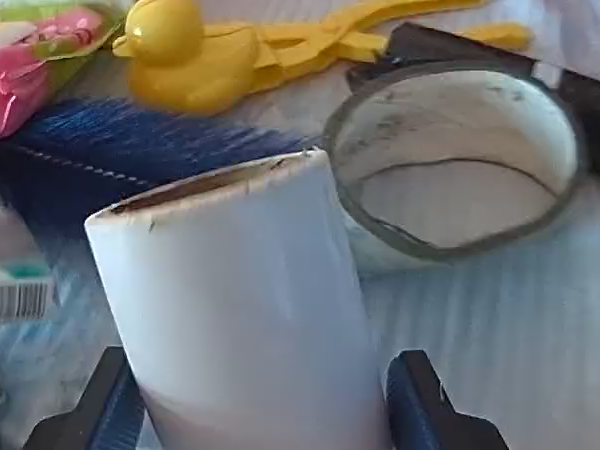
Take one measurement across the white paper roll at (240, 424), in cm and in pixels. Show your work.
True size ≈ 4.0 cm
Edges: (163, 448), (381, 381)
Apparent size = √((381 - 163)² + (448 - 381)²) = 228 px
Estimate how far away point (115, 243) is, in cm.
9.5
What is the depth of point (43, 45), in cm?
23.6
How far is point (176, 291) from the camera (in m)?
0.092
